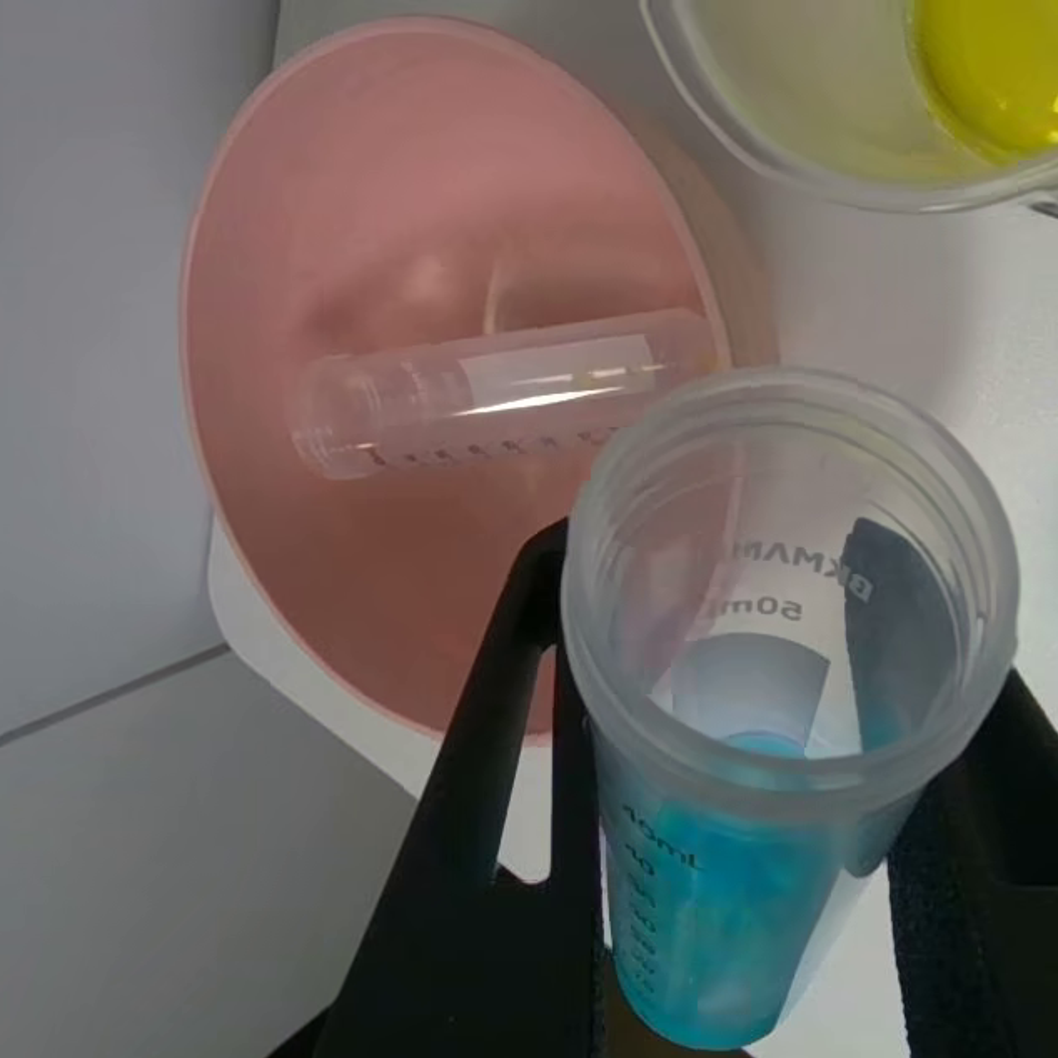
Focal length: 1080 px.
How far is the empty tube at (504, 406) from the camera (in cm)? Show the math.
True span ≈ 2.8 cm
Edges: (494, 333), (511, 452)
Span in the image = √((511 - 494)² + (452 - 333)²) = 120 px
Depth = focal length · true span / span in the image = 1080 · 2.8 / 120 = 25.2 cm
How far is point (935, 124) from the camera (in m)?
0.22
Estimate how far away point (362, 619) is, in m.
0.27
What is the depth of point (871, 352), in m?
0.25
